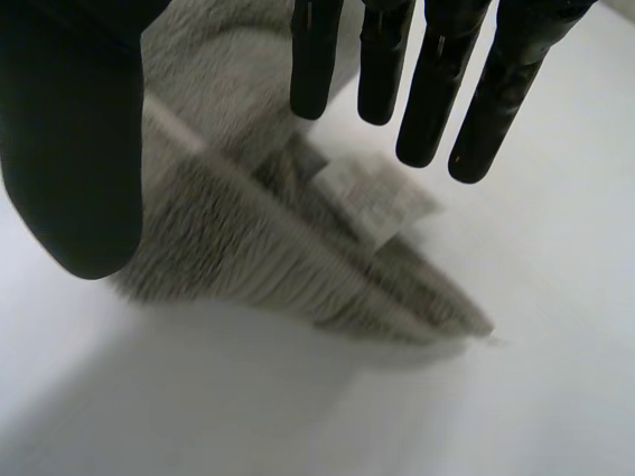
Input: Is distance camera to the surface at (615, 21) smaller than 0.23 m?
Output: No.
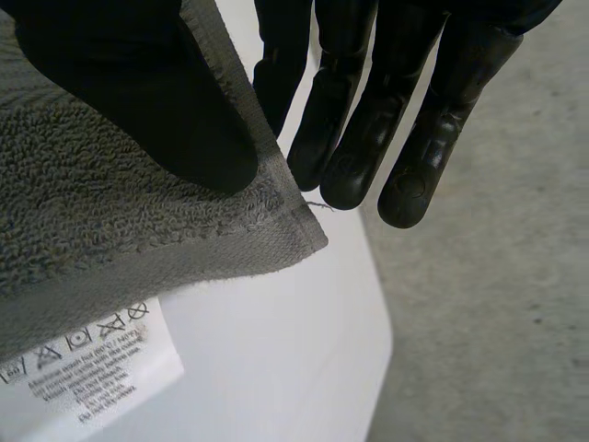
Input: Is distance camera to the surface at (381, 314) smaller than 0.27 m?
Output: No.
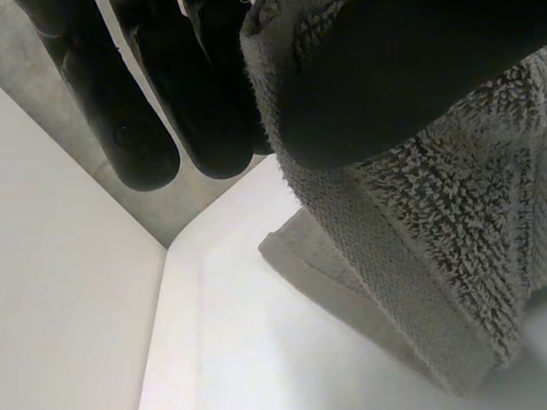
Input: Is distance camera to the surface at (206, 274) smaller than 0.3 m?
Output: No.
